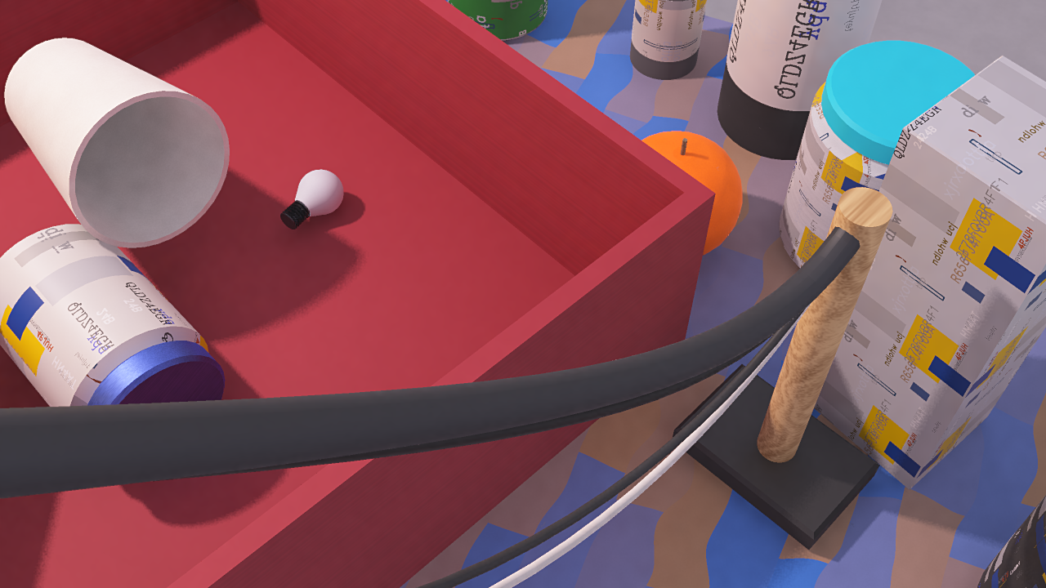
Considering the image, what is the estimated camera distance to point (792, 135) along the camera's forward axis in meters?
0.656

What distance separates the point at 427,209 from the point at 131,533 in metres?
0.237

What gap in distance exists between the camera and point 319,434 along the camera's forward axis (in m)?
0.194

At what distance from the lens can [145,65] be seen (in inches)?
28.17

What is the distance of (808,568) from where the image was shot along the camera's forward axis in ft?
1.696

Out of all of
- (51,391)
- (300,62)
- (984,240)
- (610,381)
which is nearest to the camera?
(610,381)

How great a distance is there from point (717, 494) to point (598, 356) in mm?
93

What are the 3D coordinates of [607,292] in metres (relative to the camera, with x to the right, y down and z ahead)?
(0.036, -0.001, 0.476)

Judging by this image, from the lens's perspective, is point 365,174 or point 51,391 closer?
point 51,391

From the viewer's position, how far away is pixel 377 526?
453 millimetres

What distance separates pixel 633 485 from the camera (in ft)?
1.779

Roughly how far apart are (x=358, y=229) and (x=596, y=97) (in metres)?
0.178

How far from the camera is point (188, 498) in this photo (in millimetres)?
534

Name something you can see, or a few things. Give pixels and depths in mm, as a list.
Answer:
- box (949, 276): 442 mm
- jar (97, 326): 505 mm

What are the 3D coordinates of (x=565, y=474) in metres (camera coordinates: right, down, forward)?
(0.020, 0.088, 0.545)

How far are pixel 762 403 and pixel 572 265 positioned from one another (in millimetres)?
128

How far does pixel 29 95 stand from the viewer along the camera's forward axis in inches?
22.06

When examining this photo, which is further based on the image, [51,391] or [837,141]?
[837,141]
